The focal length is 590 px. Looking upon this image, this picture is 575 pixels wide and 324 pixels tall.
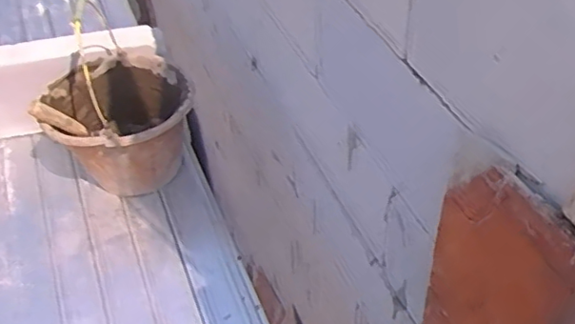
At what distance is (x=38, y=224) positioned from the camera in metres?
1.197

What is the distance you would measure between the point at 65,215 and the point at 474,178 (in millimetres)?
904

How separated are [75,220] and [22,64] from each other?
359 millimetres

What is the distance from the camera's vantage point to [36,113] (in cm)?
108.9

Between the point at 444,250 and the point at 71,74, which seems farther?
the point at 71,74

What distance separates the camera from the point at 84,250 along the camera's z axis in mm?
1144

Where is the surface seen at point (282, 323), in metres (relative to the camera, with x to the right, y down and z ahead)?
(-0.017, 0.511, 1.883)

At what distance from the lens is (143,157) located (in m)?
1.147

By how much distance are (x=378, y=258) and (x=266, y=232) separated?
1.246 metres

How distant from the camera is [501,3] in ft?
1.572

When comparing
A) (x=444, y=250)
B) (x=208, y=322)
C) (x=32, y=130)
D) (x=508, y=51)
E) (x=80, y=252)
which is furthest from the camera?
(x=32, y=130)

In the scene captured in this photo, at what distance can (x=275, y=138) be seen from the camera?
1564mm

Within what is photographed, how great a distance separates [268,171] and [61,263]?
0.630 meters

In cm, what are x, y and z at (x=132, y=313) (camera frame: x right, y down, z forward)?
(-27.4, 26.9, 105.4)

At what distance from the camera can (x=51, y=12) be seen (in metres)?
1.747

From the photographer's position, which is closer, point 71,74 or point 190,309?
point 190,309

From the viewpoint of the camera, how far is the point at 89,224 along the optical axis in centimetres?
118.1

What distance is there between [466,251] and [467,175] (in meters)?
0.099

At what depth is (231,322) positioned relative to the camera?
3.370 feet

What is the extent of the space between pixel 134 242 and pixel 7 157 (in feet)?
1.402

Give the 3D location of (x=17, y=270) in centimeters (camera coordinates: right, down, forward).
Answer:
(-51.9, 20.8, 114.3)

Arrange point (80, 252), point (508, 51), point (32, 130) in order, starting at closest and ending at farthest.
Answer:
1. point (508, 51)
2. point (80, 252)
3. point (32, 130)

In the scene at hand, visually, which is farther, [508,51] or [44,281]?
[44,281]
